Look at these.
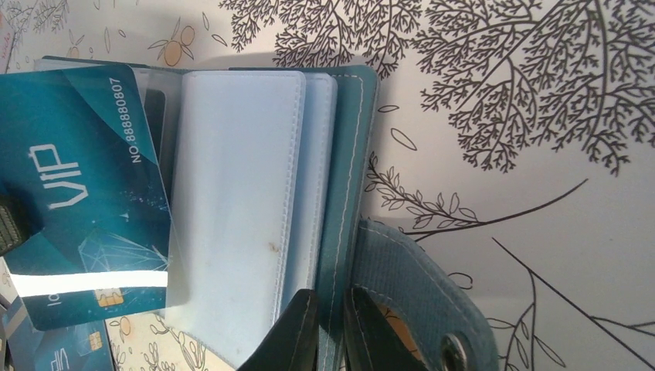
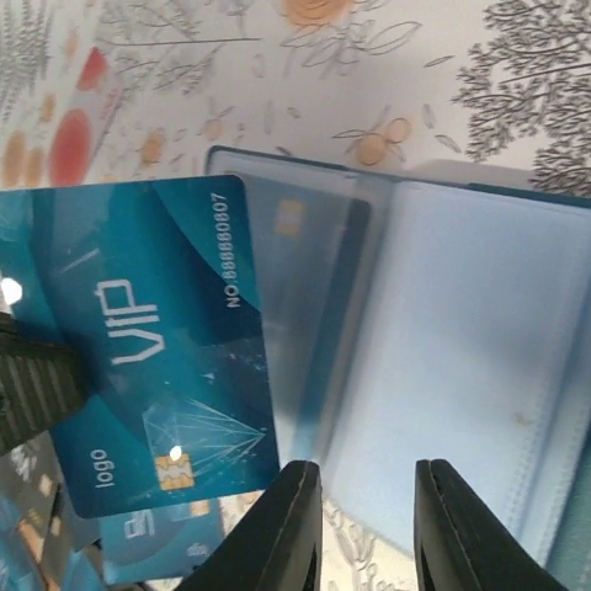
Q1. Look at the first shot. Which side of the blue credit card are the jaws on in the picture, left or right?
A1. right

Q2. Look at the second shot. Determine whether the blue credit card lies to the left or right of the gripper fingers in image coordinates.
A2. left

